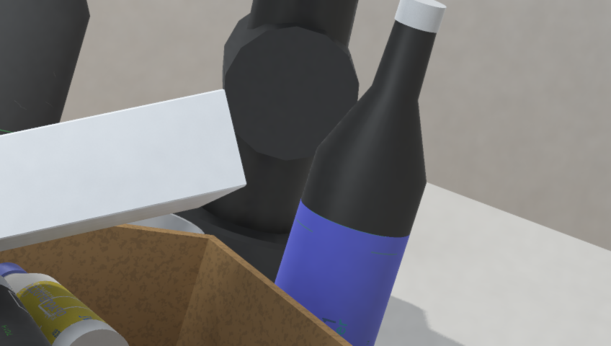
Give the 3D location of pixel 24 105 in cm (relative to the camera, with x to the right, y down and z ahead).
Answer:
(-17.7, -4.2, 156.5)

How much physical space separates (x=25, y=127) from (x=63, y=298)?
188mm

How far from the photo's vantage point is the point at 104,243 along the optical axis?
1563 millimetres

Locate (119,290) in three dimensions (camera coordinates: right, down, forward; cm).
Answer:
(-11.8, 7.5, 158.1)

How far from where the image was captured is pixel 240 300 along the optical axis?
156.1 centimetres

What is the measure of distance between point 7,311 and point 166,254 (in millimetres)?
243

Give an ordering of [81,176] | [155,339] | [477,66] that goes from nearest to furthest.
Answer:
[81,176], [155,339], [477,66]

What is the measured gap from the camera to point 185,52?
14.190 feet

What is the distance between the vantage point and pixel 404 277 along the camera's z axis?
213.4cm

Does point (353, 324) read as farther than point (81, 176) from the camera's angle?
Yes

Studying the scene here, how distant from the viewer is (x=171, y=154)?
1.346m

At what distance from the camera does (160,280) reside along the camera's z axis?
5.229 ft

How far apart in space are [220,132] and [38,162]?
101mm

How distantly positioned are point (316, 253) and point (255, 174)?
370 millimetres

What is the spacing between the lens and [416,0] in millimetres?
1605

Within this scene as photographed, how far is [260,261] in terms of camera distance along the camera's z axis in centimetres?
197.3

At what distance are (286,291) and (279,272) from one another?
19 mm

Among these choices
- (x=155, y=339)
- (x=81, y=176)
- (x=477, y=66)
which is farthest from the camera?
(x=477, y=66)

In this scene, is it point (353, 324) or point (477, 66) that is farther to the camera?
point (477, 66)

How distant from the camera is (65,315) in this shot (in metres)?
1.396

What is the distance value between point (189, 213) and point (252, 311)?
1.460ft

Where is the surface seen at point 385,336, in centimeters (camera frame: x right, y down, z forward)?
(6.2, 12.8, 194.4)
